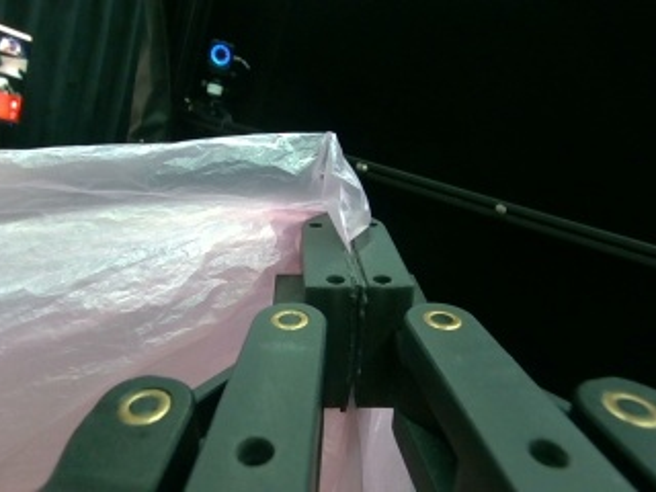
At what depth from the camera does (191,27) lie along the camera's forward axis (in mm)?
1306

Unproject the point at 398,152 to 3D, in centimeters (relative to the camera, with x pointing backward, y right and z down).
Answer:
(-104.7, 16.3, -21.7)

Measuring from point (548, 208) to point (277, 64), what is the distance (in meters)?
0.781

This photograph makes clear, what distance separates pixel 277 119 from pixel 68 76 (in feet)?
5.027

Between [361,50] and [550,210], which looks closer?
[550,210]

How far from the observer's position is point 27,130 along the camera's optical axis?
6.565ft

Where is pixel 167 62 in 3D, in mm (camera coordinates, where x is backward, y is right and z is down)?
(-1339, -496, -565)

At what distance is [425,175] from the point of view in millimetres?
1017

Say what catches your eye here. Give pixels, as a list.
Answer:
- pink film (74,267)

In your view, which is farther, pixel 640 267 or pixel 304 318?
pixel 640 267

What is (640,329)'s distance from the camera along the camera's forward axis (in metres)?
0.824

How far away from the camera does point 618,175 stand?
2.757 feet

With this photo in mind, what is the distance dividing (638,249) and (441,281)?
36.3cm

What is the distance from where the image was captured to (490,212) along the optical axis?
939mm

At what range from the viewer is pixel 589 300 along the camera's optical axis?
2.834 feet

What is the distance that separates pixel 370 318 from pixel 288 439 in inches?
1.42

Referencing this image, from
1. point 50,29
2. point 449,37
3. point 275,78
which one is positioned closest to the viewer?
point 449,37

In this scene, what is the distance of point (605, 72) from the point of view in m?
0.843
